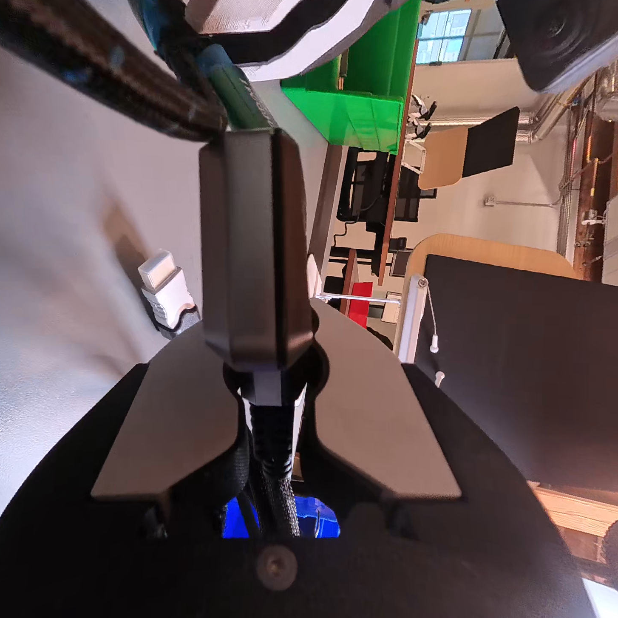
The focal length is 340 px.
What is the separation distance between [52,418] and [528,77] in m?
0.24

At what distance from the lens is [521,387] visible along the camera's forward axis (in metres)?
0.50

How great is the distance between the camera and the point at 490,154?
6.369 feet

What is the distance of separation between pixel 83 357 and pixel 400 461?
0.395 feet

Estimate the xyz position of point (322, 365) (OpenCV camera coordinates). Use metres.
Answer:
(0.003, 0.016, 0.094)

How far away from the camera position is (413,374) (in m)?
0.09

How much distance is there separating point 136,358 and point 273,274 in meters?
0.13

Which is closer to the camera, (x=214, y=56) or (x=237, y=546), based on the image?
(x=237, y=546)

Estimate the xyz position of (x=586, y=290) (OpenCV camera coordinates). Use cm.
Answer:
(37.8, -2.1, 51.6)

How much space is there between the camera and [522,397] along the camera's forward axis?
0.50 metres

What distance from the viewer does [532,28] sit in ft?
0.53

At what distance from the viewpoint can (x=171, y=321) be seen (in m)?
0.16

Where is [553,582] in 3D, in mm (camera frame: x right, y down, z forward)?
(36, 41, 53)

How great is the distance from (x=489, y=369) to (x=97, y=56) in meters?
0.54

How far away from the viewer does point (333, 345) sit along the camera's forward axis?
10.2 cm

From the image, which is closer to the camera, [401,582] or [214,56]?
[401,582]

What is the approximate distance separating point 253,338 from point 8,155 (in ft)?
0.32

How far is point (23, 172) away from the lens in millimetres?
96

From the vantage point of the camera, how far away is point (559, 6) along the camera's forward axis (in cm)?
15.2

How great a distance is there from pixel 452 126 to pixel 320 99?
5.66 meters
